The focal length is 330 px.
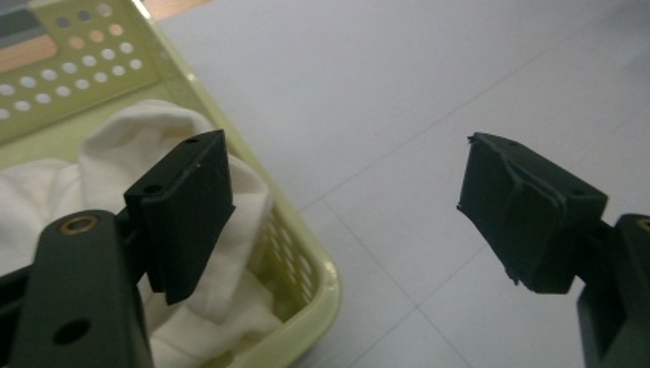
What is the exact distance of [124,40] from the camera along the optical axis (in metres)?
0.268

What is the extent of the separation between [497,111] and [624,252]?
0.788 feet

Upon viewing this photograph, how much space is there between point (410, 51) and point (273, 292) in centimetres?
25.7

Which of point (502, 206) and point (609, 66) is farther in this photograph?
point (609, 66)

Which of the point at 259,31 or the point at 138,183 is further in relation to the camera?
the point at 259,31

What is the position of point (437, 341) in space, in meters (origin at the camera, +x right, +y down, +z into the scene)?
(0.060, 0.084, 0.177)

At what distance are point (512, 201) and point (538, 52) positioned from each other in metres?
0.312

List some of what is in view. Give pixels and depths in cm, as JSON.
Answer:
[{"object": "white cloth", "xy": [115, 146], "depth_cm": 11.7}]

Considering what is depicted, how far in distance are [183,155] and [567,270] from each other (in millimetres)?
99

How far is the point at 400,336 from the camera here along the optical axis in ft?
0.586

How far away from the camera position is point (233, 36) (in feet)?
1.128

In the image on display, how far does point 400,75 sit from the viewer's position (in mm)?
301

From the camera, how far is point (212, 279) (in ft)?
0.395

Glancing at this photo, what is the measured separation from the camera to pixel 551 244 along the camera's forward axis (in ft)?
0.241

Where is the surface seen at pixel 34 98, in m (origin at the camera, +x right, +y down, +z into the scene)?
(-0.228, -0.067, 0.259)

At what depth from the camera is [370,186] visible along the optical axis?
0.234 m

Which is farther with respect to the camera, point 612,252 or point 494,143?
point 494,143

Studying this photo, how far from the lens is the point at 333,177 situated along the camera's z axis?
0.784 ft
